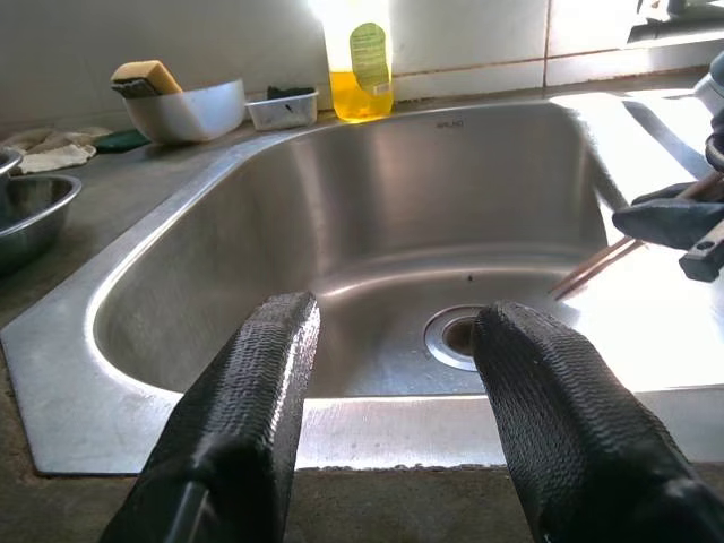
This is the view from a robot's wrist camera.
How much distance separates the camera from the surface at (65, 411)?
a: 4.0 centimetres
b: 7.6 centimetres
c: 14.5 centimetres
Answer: c
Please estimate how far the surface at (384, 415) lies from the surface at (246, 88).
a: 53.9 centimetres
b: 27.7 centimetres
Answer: a
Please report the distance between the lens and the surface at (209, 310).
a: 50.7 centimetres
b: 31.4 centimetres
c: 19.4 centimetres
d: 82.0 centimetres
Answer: b
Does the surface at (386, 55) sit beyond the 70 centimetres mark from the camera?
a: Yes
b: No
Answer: b
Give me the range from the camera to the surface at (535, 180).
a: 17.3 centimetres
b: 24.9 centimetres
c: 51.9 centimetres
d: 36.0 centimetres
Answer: c
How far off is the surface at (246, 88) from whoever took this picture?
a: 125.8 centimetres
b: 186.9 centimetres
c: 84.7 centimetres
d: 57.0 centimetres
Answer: d
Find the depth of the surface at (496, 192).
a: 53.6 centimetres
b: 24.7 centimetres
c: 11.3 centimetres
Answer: a
